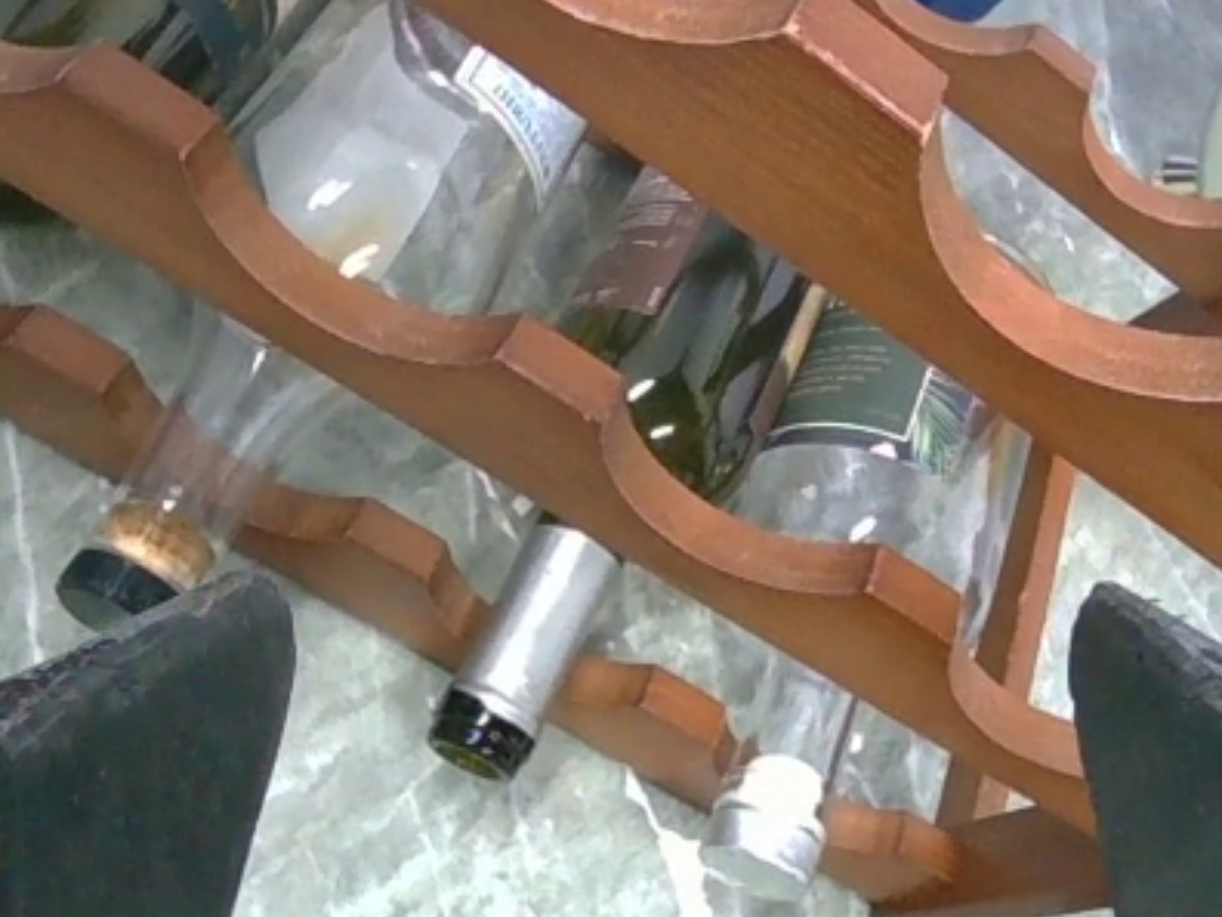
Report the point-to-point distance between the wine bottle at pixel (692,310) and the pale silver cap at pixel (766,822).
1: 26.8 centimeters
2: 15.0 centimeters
2
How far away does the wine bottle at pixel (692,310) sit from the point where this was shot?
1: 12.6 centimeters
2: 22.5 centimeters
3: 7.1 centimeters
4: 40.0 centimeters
4
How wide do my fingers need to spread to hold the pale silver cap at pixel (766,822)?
3.2 centimeters.
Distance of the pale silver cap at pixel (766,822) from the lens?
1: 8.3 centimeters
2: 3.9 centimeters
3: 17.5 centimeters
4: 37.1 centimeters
4
